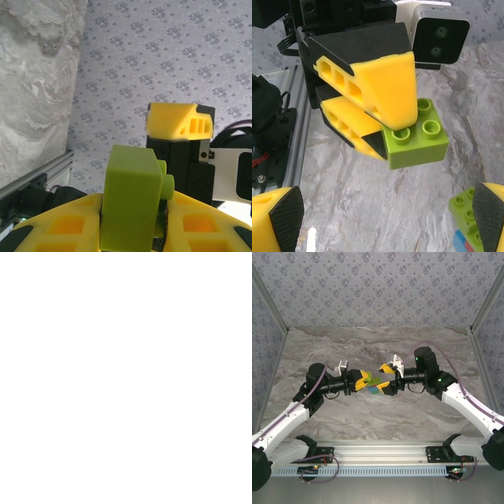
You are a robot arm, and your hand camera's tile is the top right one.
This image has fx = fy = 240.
(1) Report the horizontal and vertical correction that brings the gripper in line with the single yellow-green lego brick at <417, 137>. Measure in millimeters. No need to be exact. Format: JSON Positive means right and up.
Solution: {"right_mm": 16, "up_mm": 5}
(2) Should the TCP slide left or right to align with the green toy block at <465, 222>? Format: JSON
Solution: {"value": "right"}
(3) How far forward must the end effector still travel before its fingertips draw level with the single yellow-green lego brick at <417, 137> in millimeters? No need to be exact. Format: JSON
Solution: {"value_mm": 36}
(4) By how much should the gripper move forward to bring its tips level with the green toy block at <465, 222> in millimeters? No need to be exact. Format: JSON
Solution: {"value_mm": 86}
